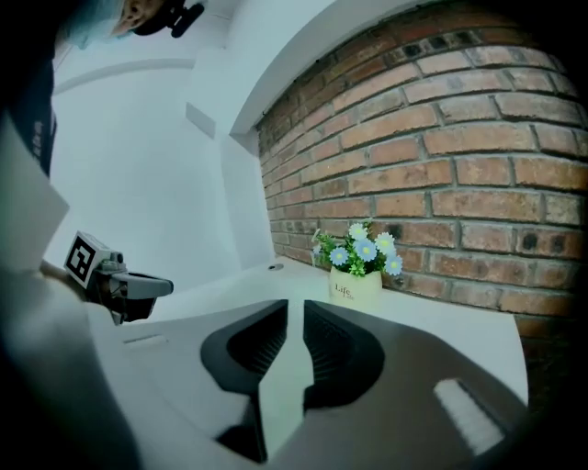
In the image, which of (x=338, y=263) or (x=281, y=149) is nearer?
(x=338, y=263)

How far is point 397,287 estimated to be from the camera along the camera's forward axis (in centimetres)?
28.0

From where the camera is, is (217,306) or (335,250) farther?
(217,306)

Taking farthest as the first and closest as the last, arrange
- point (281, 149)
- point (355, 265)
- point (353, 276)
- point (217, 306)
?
point (281, 149)
point (217, 306)
point (353, 276)
point (355, 265)

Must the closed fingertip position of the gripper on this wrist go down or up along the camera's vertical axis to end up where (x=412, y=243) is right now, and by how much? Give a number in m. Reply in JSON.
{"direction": "up", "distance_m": 0.030}

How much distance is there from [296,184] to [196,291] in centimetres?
56.3

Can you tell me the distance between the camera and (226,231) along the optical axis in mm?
639

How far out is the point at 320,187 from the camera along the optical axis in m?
0.410

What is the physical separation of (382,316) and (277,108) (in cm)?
78.4

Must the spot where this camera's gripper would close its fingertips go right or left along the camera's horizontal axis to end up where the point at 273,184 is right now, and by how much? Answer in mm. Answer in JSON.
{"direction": "left", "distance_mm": 103}

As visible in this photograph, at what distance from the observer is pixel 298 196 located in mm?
497

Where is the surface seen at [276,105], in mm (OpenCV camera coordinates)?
(-91, -549, 468)

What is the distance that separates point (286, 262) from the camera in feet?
1.948

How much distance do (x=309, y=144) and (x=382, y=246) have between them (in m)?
0.376

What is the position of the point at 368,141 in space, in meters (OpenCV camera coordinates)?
(0.164, -0.209, 0.264)

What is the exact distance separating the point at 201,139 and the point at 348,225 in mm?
854

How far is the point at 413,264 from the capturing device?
24.4 cm

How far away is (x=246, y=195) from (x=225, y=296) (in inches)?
18.36

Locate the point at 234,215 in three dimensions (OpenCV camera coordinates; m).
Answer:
(-0.302, -0.085, 0.634)

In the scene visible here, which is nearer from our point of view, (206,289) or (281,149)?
(206,289)

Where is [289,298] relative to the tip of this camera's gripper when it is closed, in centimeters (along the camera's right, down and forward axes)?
(-1.3, 12.3, 24.2)

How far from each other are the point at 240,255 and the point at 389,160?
68.9cm

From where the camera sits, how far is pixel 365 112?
0.245 metres

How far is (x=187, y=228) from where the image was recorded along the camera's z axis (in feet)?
1.807

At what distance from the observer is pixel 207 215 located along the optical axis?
0.590 metres

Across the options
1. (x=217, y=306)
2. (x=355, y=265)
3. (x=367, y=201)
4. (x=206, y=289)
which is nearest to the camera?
(x=355, y=265)

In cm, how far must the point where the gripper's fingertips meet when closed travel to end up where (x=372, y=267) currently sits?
22.2
